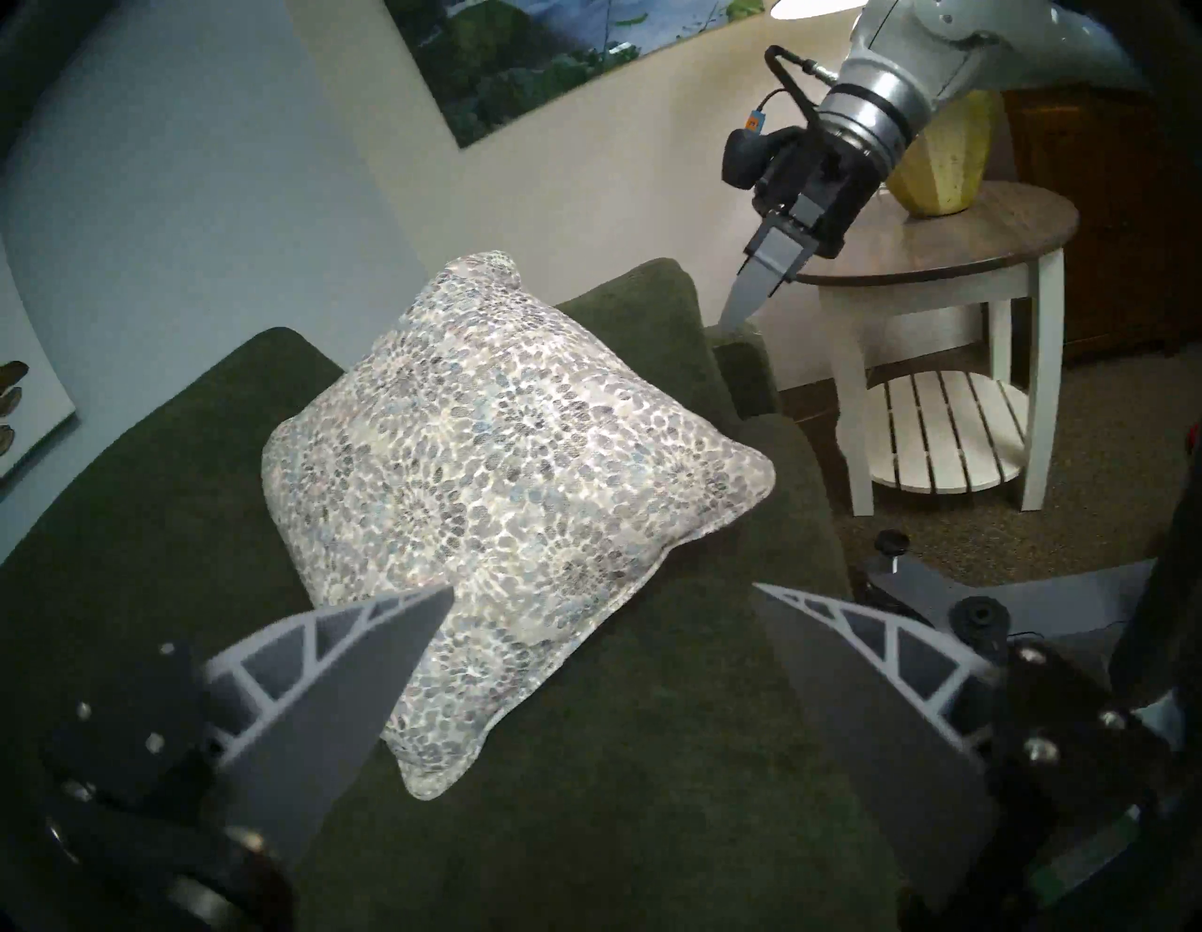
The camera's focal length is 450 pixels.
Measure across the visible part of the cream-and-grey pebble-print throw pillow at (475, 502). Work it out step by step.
Actual size ≈ 34.0 cm
Endpoints: (352, 367), (594, 632)
Apparent size = √((594 − 352)² + (632 − 367)²) = 359 px
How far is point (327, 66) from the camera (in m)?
1.173
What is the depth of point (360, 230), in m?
1.320
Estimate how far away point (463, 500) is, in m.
0.353
